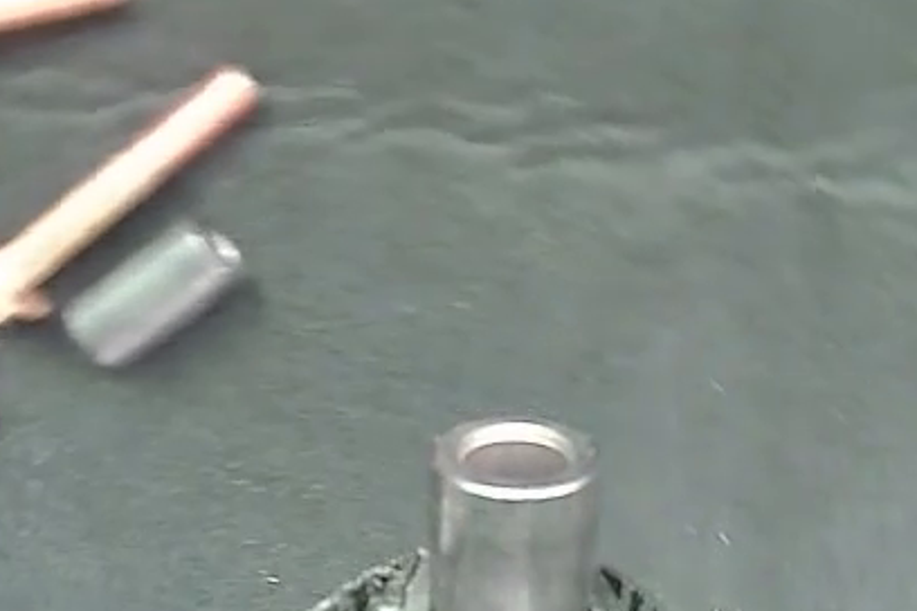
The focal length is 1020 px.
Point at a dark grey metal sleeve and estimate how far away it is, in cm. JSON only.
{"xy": [515, 582], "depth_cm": 11.1}
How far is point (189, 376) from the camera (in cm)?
23.5
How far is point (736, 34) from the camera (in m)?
0.219
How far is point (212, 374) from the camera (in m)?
0.235
